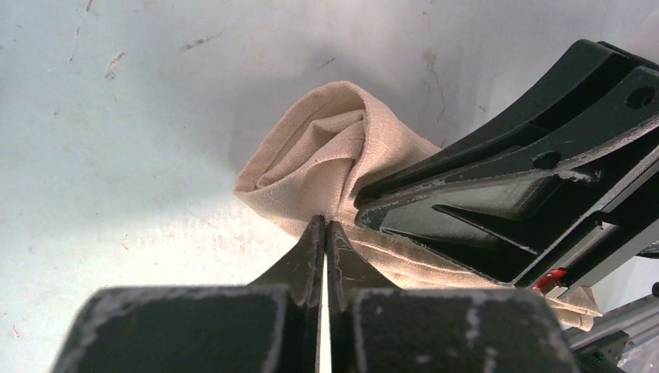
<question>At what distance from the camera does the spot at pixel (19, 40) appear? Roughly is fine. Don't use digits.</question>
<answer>eleven centimetres</answer>
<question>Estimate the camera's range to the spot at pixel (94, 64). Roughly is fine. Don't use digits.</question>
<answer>twelve centimetres</answer>
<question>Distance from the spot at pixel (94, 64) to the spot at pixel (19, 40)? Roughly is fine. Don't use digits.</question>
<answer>two centimetres</answer>
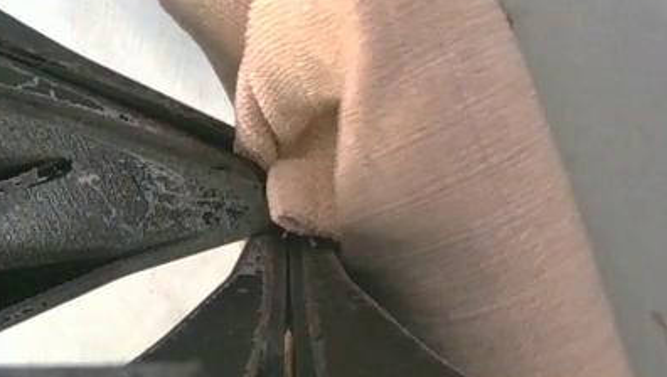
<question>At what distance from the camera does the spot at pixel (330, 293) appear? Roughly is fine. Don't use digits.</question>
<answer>ten centimetres</answer>
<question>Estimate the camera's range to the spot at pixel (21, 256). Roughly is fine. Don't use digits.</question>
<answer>thirteen centimetres</answer>
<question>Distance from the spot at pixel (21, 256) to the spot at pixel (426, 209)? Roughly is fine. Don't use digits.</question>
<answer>seven centimetres</answer>
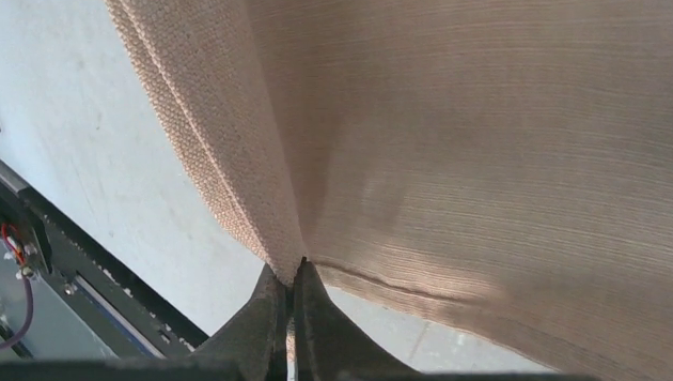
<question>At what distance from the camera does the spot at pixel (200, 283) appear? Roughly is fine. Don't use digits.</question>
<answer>twenty-six centimetres</answer>
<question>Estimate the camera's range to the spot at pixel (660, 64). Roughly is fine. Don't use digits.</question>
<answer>ten centimetres</answer>
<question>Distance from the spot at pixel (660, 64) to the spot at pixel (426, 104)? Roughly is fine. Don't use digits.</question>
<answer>five centimetres</answer>
